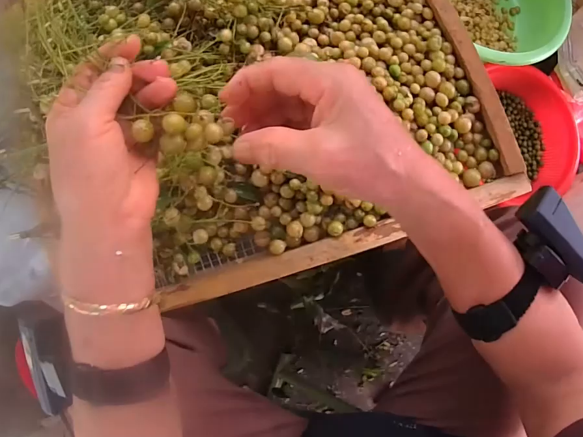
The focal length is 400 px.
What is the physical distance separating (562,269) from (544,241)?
25 millimetres

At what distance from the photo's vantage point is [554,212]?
0.212 metres

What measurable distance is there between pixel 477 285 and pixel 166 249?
0.300 m

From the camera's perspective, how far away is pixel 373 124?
0.201 m

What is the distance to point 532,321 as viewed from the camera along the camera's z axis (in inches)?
8.50

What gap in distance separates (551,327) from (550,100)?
0.585 metres

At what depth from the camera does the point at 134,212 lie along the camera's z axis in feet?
0.673

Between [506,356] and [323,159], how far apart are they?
0.579 ft

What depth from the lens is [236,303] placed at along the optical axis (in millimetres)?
667

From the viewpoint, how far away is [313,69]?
8.02 inches

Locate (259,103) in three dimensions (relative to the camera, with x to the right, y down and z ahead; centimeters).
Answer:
(-1.9, -7.0, 23.6)

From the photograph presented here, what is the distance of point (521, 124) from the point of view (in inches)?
25.95

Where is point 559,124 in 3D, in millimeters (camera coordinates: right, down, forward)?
(494, -171, 603)

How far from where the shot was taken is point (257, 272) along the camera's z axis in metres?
0.395

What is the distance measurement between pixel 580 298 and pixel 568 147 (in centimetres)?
45.4

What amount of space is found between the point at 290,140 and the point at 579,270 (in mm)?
202

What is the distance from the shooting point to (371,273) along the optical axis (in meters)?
0.684

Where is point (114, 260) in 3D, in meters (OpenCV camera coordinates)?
(-0.094, 0.023, 0.198)
